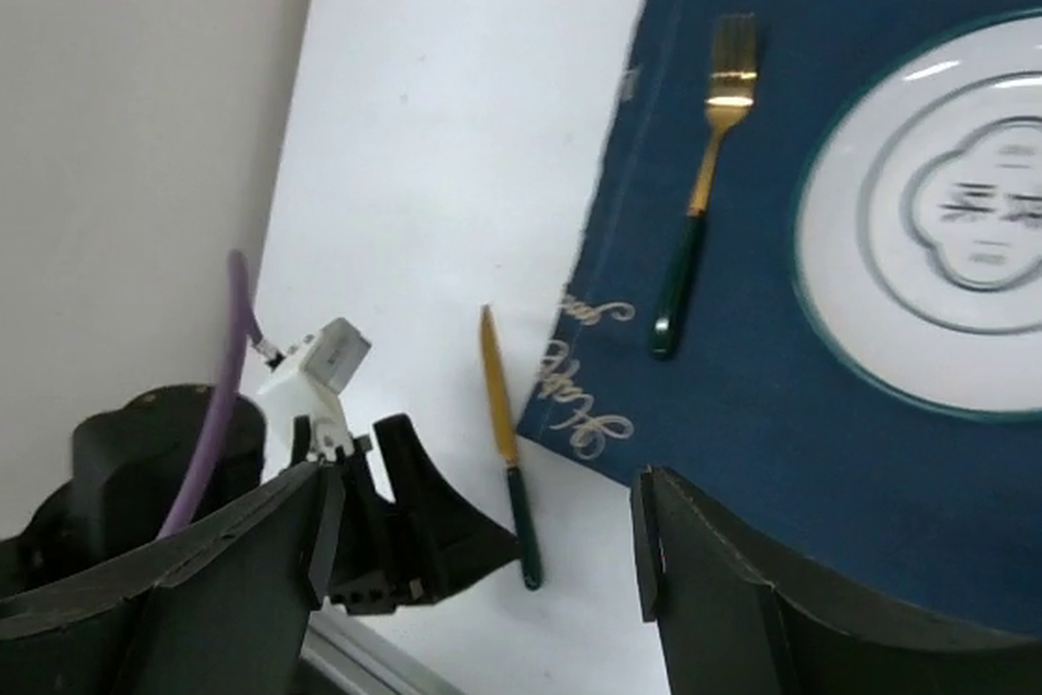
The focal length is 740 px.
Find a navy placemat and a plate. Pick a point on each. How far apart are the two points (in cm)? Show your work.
Navy placemat: pixel (962, 516), depth ≈ 33.3 cm
Plate: pixel (945, 226), depth ≈ 34.2 cm
Gap in the image plane ≈ 13.5 cm
Depth gap = 34.2 − 33.3 = 0.9 cm
Distance = √(gap in the image plane² + depth gap²) = √(13.5² + 0.9²) = 13.5 cm
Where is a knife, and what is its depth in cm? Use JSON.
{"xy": [492, 365], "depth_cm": 51.3}
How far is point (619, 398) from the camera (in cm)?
44.7
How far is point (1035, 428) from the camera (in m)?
0.318
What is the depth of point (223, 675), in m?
0.097
